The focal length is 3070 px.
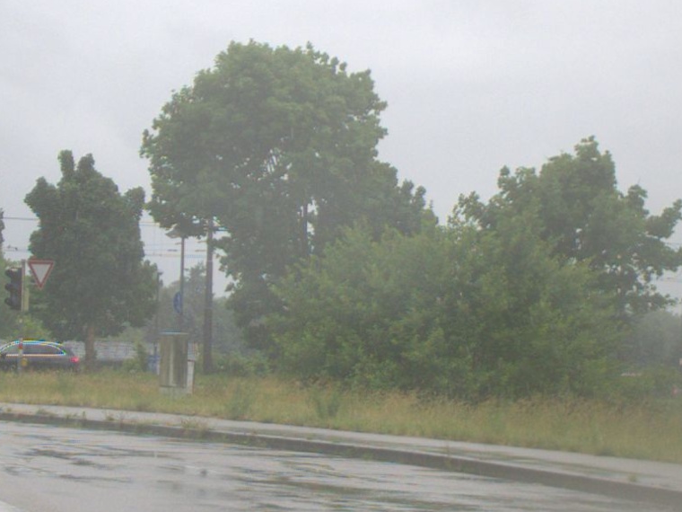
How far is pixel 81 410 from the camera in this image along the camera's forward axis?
57476 mm

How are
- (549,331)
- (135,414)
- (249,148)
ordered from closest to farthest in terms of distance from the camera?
(135,414), (549,331), (249,148)

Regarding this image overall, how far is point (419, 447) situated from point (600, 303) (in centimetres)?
3360

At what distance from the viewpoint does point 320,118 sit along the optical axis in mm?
79076

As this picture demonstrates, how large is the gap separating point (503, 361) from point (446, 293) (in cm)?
285

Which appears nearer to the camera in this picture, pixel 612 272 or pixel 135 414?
pixel 135 414

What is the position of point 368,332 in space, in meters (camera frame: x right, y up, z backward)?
(0.65, -1.83, -73.70)

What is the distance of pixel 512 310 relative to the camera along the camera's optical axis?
71965 millimetres

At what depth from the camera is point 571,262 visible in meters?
73.3

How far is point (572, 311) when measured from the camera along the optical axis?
2890 inches

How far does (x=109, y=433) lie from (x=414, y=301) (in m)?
24.7

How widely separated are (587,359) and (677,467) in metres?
38.5

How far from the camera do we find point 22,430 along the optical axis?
5300 centimetres

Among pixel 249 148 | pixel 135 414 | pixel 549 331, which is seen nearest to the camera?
pixel 135 414

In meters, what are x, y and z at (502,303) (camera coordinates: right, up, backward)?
(3.79, -1.09, -72.29)

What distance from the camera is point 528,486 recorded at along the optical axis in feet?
107

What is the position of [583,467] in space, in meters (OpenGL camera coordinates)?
(2.77, -2.40, -35.33)

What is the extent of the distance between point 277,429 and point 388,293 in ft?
87.4

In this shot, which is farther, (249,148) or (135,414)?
(249,148)

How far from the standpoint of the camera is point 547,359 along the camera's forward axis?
72.4 metres

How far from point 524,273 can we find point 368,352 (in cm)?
411

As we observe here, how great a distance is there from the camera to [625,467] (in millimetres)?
34989
